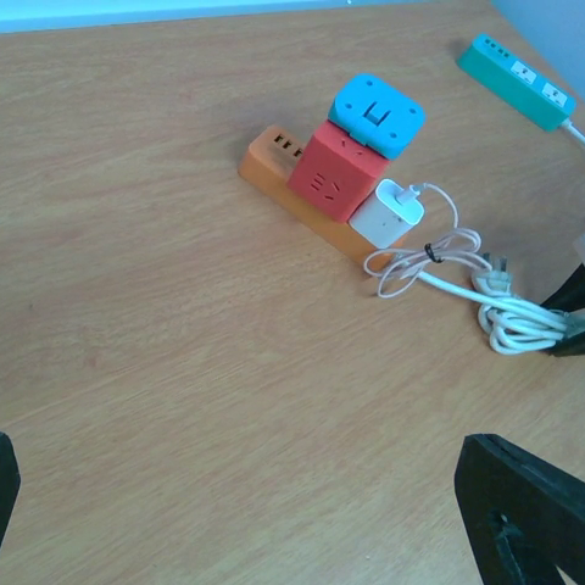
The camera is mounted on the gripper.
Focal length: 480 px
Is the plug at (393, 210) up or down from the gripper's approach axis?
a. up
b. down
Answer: b
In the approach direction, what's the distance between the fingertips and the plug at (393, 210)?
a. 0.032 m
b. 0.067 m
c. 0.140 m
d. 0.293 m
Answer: d
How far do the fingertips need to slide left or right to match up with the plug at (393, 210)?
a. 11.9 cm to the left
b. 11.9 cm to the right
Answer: b
